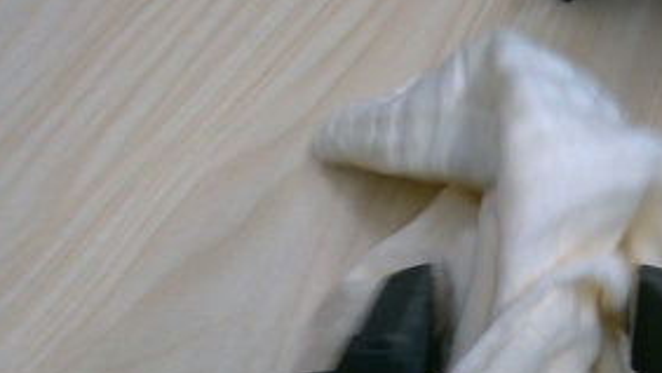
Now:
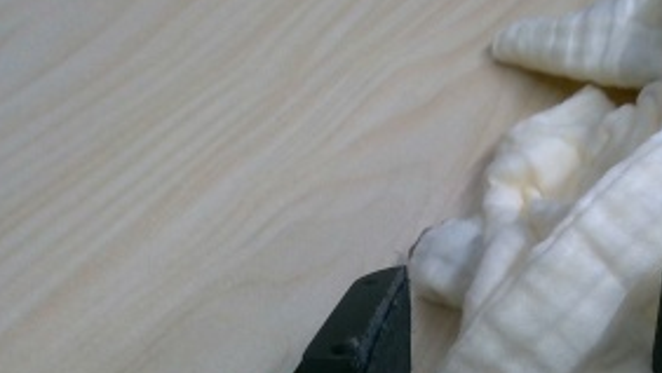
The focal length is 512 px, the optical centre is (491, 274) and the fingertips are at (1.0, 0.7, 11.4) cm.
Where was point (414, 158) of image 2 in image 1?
[227, 309]
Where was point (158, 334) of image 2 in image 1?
out of view
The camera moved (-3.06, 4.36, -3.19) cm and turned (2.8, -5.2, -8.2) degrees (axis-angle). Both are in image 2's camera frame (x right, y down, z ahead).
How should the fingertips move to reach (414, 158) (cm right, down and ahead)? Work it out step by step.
Same point in image 1: (227, 309)
Lens distortion: small
Corrected for the turn = (227, 309) rotated by (-2.8, 5.2, 8.2) degrees = (279, 299)
Disparity in y = 299 − 158 = 141 px
Pixels from centre = 299 − 274 = 25 px
Depth = (focal length × move down − pixels from centre × move ahead) / disparity = (512 × 4.36 − 25 × (-3.19)) / 141 = (2232.32 − (-79.75)) / 141 = 2312.07 / 141 = 16.4 cm
Right of the camera = (x − centre x) × depth / focal length = (414 − 491) × 16.4 / 512 = -2.5 cm
Down from the camera = (y − centre y) × depth / focal length = (158 − 274) × 16.4 / 512 = -3.7 cm
From the fingertips = (right, down, depth) − fingertips = (-2.5, -3.7, 16.4) − (1.0, 0.7, 11.4) = (-3.5, -4.4, 5.0) cm
Between the fingers? no
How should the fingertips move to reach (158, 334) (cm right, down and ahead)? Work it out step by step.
Same point in image 1: out of view, so can't triangulate
Estimated depth ≈ 12.8 cm
Right of the camera = (x − centre x) × depth / focal length = (158 − 491) × 12.8 / 512 = -8.3 cm
Down from the camera = (y − centre y) × depth / focal length = (334 − 274) × 12.8 / 512 = 1.5 cm
From the fingertips = (right, down, depth) − fingertips = (-8.3, 1.5, 12.8) − (1.0, 0.7, 11.4) = (-9.3, 0.8, 1.4) cm
Between the fingers? no
